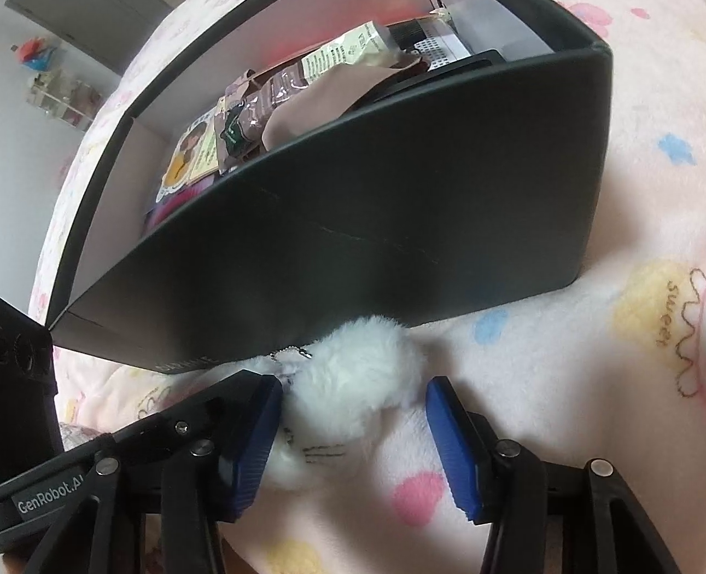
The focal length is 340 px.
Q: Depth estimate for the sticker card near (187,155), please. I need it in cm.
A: 24.3 cm
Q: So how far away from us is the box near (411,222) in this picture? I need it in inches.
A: 3.4 in
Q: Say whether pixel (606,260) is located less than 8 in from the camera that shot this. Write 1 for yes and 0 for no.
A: 1
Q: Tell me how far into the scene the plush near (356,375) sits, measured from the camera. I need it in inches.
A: 4.9 in
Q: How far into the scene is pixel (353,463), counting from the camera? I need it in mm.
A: 121 mm
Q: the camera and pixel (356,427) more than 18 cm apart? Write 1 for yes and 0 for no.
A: 0
